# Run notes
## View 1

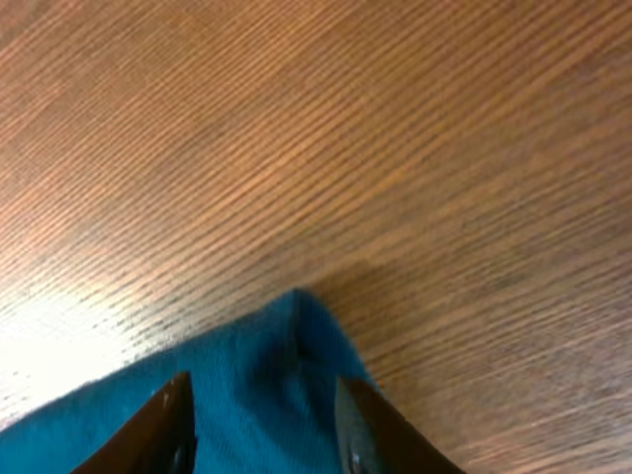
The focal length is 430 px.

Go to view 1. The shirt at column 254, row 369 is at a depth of 0.14 m.
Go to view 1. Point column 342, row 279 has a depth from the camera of 0.14 m.
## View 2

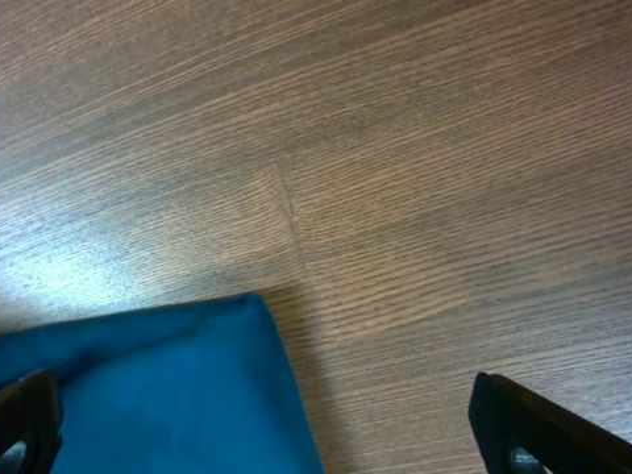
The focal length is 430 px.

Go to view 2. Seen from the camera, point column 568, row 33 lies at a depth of 0.21 m.
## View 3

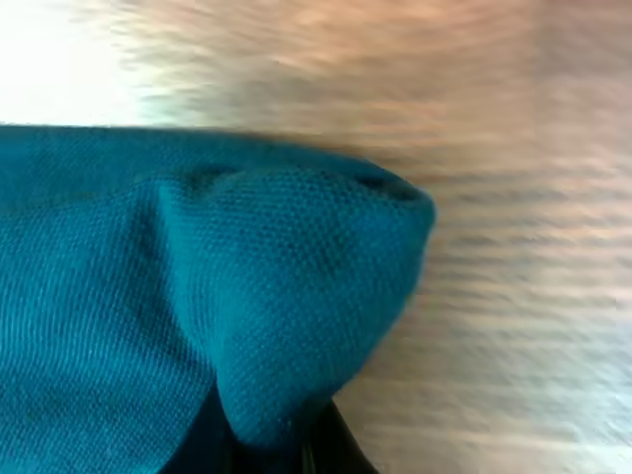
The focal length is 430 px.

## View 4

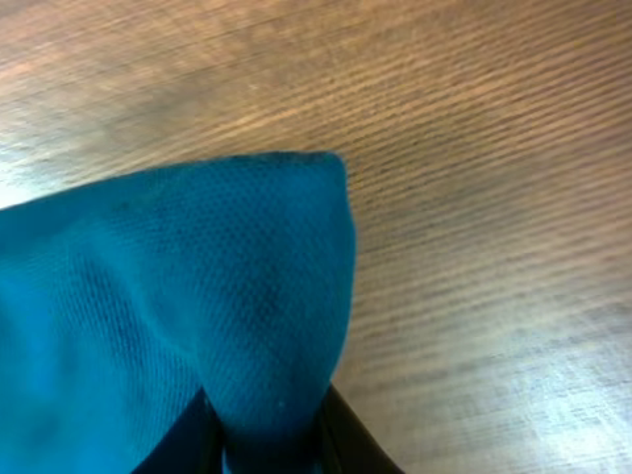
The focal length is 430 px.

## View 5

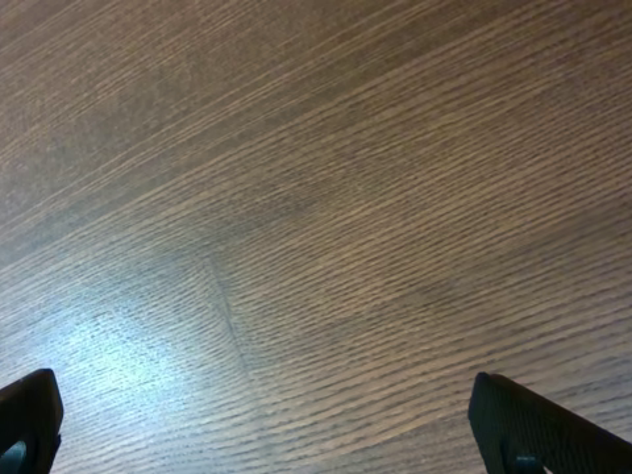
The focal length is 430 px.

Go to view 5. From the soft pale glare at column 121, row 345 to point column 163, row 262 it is 0.05 m.
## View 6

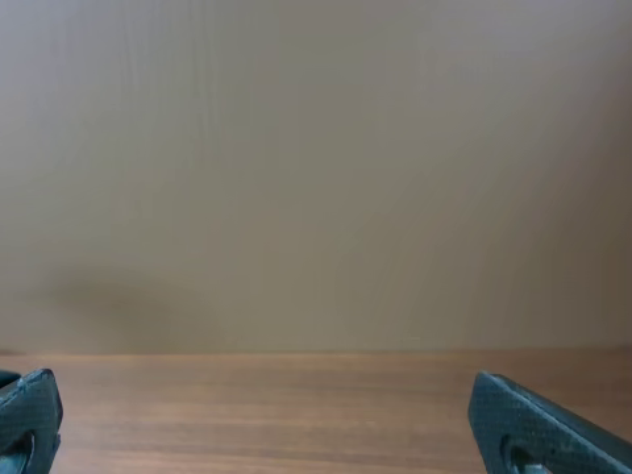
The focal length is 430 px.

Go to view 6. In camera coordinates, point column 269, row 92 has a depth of 0.55 m.
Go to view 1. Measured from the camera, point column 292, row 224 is 0.14 m away.
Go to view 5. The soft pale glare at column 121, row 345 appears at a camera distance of 0.21 m.
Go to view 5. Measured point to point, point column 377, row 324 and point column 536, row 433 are 0.10 m apart.
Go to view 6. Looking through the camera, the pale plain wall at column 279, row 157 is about 0.57 m away.
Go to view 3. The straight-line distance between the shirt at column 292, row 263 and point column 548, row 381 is 0.06 m.
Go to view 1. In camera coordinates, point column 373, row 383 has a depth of 0.13 m.
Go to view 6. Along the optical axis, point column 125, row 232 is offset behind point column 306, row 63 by 0.09 m.
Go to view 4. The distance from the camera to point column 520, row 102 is 0.13 m.
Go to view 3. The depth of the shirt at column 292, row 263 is 0.08 m.
